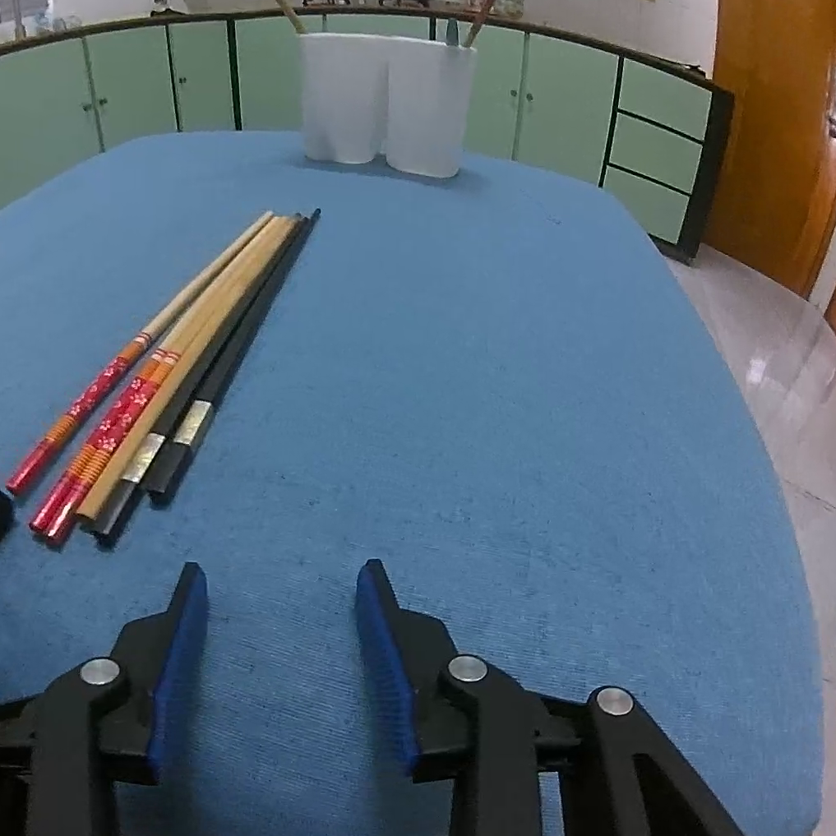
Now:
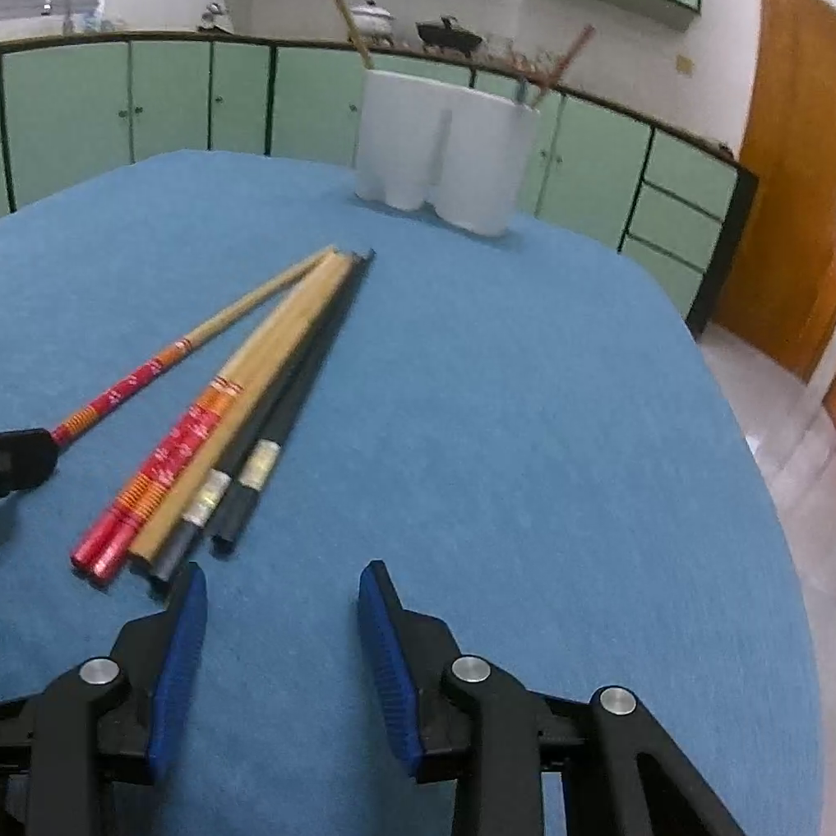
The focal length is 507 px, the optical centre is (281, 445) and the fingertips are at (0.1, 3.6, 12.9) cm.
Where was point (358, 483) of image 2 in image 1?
[314, 441]
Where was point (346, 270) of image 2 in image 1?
[288, 231]
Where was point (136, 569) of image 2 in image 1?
[85, 527]
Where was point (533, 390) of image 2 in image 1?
[495, 335]
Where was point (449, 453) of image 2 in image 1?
[409, 405]
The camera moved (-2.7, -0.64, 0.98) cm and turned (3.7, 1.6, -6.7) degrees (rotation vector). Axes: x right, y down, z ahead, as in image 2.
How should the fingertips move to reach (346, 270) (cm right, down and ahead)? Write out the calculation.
Same point in image 1: (288, 231)
Lens distortion: small
With the camera's turn undone = (288, 231) rotated by (-3.7, -1.6, 6.7) degrees = (296, 270)
Disparity in x = 296 - 346 = -50 px
Pixels from centre = 296 - 281 = 15 px
Depth = (focal length * move right - pixels from centre * move ahead) / disparity = (507 * (-2.7) - 15 * 0.98) / (-50) = (-1368.9 - 14.7) / (-50) = -1383.6 / (-50) = 27.7 cm
Right of the camera ≈ 3.7 cm
Down from the camera ≈ -10.0 cm
Offset = (right, down, depth) - fingertips = (3.7, -10.0, 27.7) - (0.1, 3.6, 12.9) = (3.6, -13.6, 14.8) cm
If I closed now, would that point be between the fingertips? no
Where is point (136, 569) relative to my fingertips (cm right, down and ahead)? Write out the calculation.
Same point in image 1: (85, 527)
Lens distortion: too large to triangulate
Estimated depth ≈ 13.1 cm
Right of the camera ≈ -3.9 cm
Down from the camera ≈ 3.4 cm
Offset = (right, down, depth) - fingertips = (-3.9, 3.4, 13.1) - (0.1, 3.6, 12.9) = (-4.0, -0.2, 0.2) cm
If I closed now, would that point be between the fingertips? maybe
